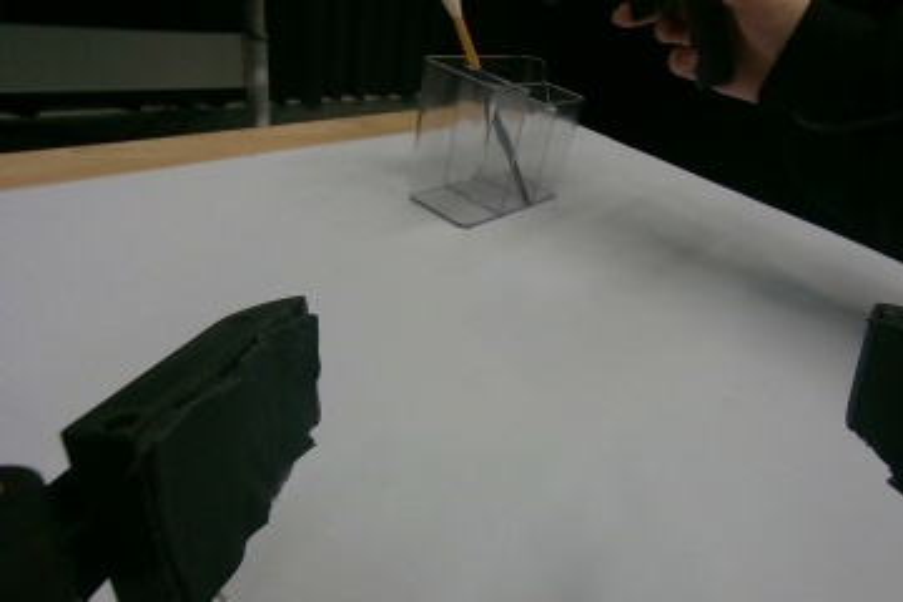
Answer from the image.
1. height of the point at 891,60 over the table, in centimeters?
17.2
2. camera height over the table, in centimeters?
17.9
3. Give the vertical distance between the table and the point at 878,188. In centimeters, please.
10.1
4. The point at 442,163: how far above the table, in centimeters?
3.8
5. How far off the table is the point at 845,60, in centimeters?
16.5
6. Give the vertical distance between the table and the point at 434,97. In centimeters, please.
8.0
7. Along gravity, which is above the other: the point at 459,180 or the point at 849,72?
point at 849,72
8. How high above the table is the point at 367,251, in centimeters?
0.0
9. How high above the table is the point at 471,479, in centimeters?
0.0
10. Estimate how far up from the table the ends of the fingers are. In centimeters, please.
11.4
